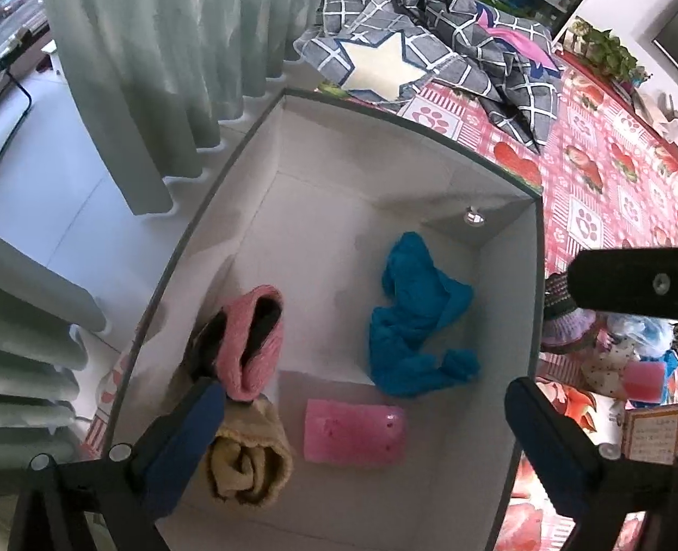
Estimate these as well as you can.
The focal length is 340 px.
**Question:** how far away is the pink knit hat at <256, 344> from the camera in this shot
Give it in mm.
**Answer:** It's 184 mm away.

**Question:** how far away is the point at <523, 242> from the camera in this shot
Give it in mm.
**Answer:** It's 216 mm away.

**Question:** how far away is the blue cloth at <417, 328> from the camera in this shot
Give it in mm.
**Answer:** It's 231 mm away.

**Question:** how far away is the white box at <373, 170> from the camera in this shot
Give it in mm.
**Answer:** It's 255 mm away.

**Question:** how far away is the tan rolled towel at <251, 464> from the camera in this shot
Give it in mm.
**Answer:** It's 153 mm away.

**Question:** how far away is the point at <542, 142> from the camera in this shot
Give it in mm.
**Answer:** It's 358 mm away.

